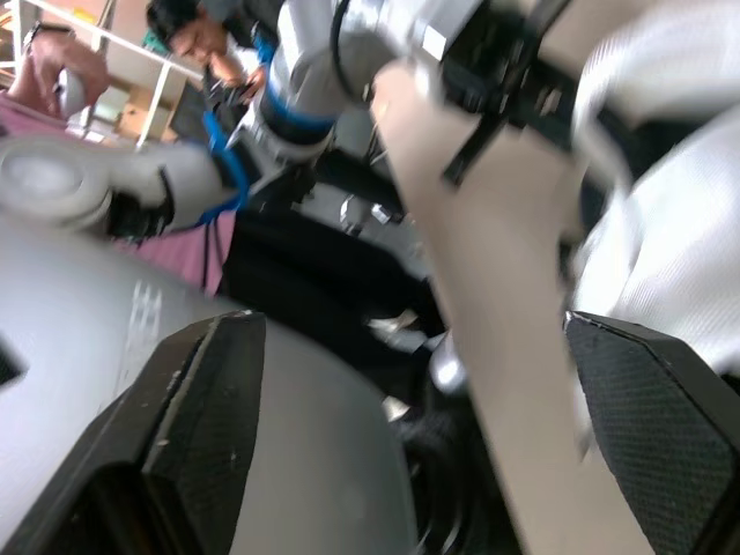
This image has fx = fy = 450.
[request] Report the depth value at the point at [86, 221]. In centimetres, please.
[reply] about 26.3 centimetres
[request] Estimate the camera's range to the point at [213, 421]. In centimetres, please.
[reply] about 6.7 centimetres
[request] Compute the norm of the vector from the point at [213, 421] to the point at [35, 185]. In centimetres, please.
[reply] about 25.9 centimetres
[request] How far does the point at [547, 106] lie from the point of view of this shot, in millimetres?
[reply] about 207 millimetres
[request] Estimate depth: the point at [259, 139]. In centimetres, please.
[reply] about 35.4 centimetres
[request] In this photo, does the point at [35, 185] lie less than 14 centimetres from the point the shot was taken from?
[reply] no
